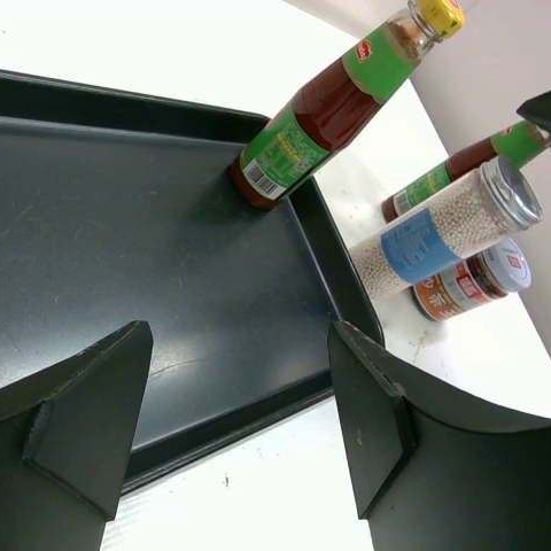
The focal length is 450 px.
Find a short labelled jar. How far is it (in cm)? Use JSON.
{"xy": [467, 281], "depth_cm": 41.6}
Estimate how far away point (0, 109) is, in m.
0.26
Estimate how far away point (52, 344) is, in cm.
23.1
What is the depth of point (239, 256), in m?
0.34
